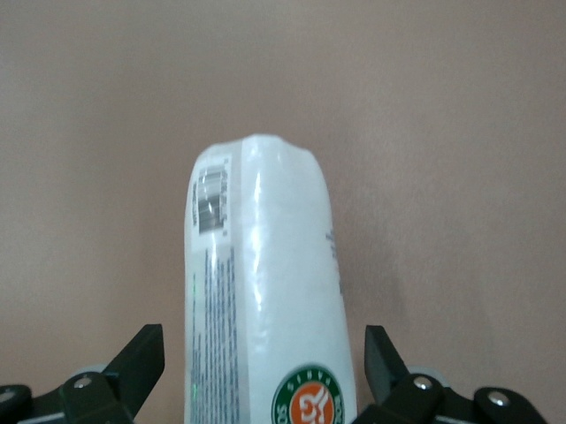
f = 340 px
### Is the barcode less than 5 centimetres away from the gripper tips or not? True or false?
false

